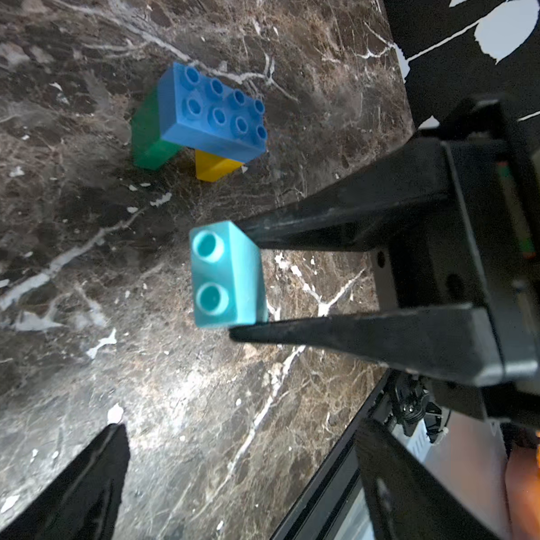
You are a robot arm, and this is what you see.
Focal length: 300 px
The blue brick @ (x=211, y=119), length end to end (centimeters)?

About 6.4 centimetres, I think.

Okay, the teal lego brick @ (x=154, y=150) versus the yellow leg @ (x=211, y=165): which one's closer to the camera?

The closer one is the teal lego brick.

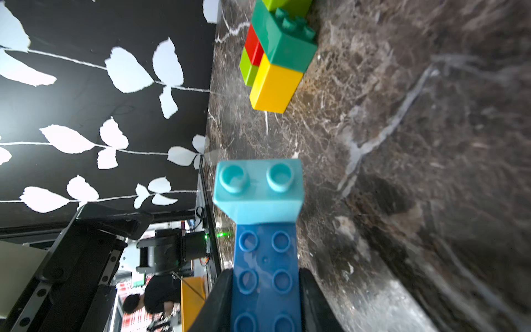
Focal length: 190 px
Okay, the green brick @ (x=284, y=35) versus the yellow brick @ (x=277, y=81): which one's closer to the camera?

The closer one is the green brick.

